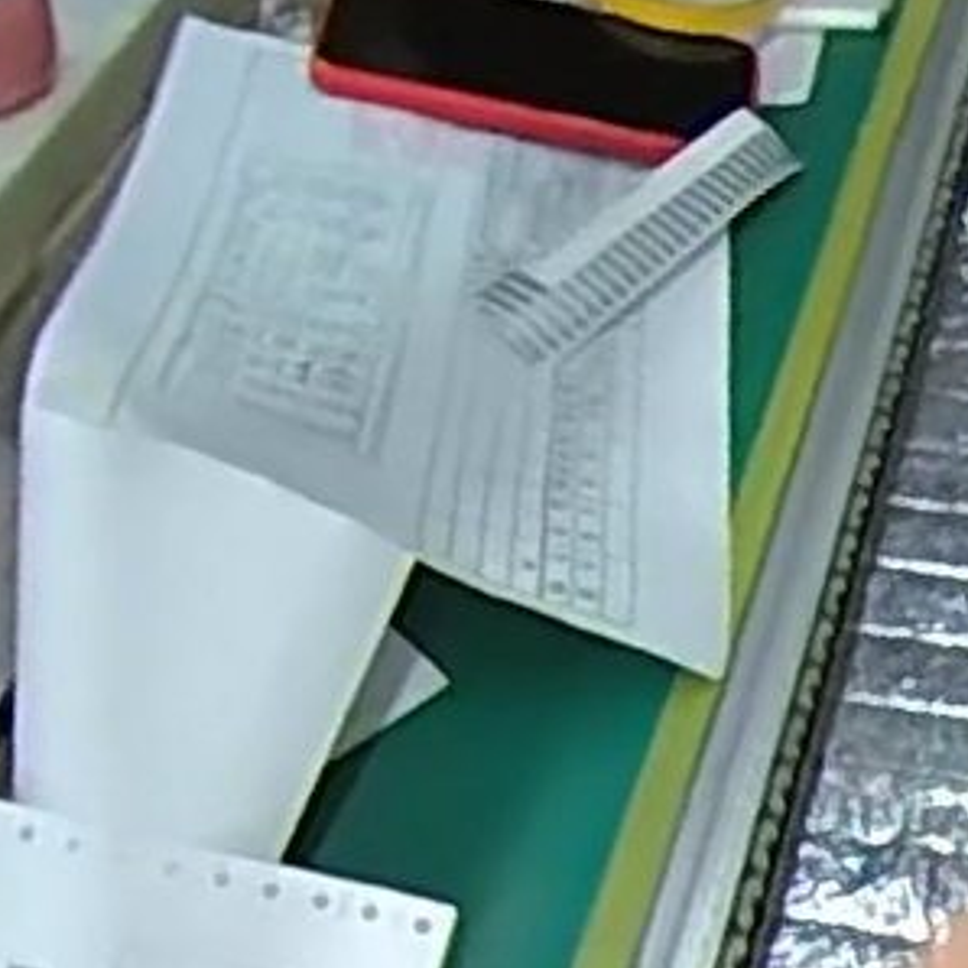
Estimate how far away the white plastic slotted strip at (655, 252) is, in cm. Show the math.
Endpoints: (501, 338), (786, 142)
Real size: about 11.7 cm
Size in the image = sqrt((786 - 501)^2 + (338 - 142)^2) = 346 px
Focal length: about 2000 px
Depth = focal length * real size / size in the image = 2000 * 11.7 / 346 = 67.6 cm
